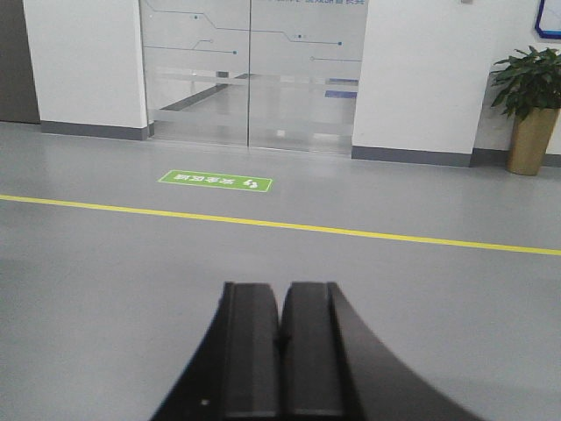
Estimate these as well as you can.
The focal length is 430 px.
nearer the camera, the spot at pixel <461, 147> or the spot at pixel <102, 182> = the spot at pixel <102, 182>
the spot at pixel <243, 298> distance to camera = 0.12 m
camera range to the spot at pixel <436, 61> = 3.31 m
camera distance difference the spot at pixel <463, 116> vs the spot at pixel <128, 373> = 2.09 m
